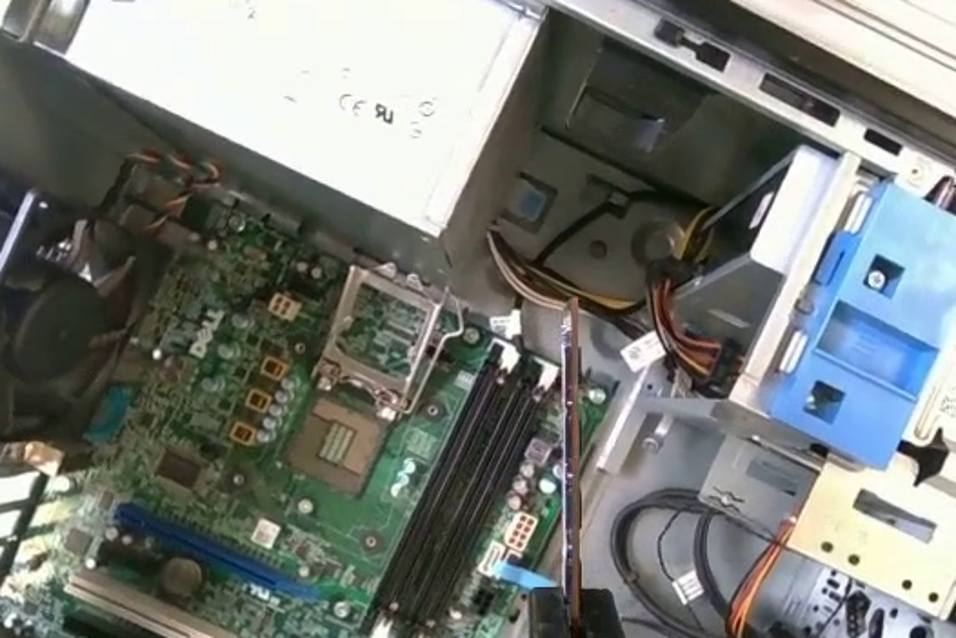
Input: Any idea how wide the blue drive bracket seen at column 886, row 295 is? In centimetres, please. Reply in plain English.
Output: Side to side, the width of the blue drive bracket seen at column 886, row 295 is about 4.4cm.
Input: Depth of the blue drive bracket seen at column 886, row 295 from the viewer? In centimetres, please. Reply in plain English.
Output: The blue drive bracket seen at column 886, row 295 is at a depth of 22.5cm.
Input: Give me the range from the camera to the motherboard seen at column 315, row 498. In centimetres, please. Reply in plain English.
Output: Relative to the camera, the motherboard seen at column 315, row 498 sits at a depth of 36.9cm.
